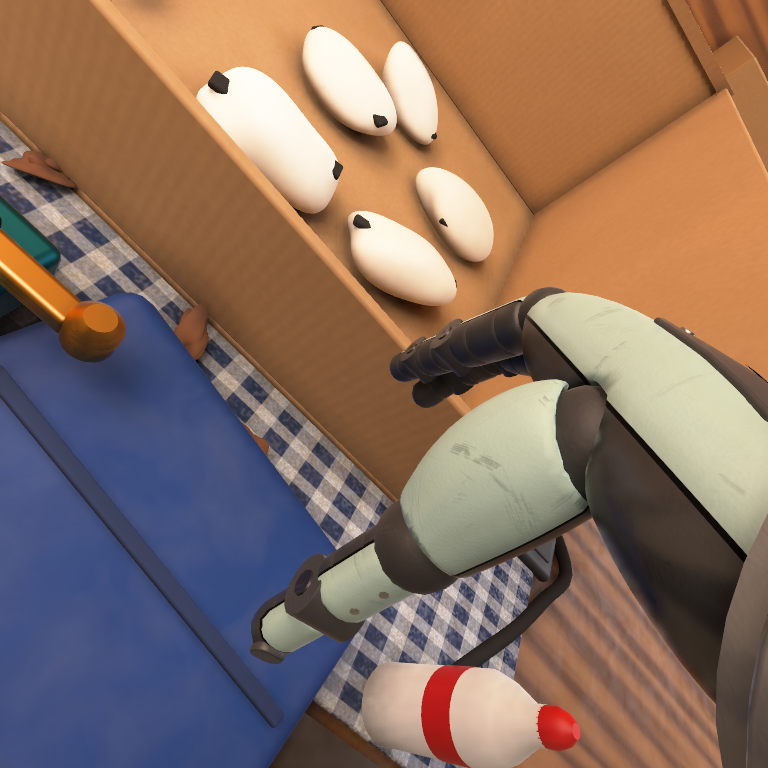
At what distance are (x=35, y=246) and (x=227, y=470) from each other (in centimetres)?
17.6

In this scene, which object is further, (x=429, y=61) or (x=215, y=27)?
(x=429, y=61)

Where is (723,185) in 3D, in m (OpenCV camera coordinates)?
(0.346, -0.202, 0.497)

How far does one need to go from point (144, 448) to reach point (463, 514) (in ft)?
0.886

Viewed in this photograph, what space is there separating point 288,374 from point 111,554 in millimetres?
179

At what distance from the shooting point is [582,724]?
1.773ft

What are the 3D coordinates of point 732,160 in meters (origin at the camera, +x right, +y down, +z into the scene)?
(0.375, -0.240, 0.524)

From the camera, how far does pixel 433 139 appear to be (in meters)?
0.717

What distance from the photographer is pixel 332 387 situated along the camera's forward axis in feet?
1.267

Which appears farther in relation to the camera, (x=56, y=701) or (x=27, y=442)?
(x=27, y=442)

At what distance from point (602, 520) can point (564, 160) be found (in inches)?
37.04

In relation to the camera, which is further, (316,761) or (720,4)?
(720,4)

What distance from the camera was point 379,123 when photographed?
0.592 metres

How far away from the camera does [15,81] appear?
0.314m

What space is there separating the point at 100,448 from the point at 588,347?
0.932 ft

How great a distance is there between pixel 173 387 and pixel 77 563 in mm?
116

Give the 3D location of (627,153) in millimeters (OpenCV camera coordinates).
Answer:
(405, -384, 811)

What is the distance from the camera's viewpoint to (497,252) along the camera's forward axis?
2.558ft

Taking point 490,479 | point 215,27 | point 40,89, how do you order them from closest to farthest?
point 490,479, point 40,89, point 215,27

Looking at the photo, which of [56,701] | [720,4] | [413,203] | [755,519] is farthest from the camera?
[720,4]

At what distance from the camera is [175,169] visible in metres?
0.309

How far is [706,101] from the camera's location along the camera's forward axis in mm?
728

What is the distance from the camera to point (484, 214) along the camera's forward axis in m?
0.677
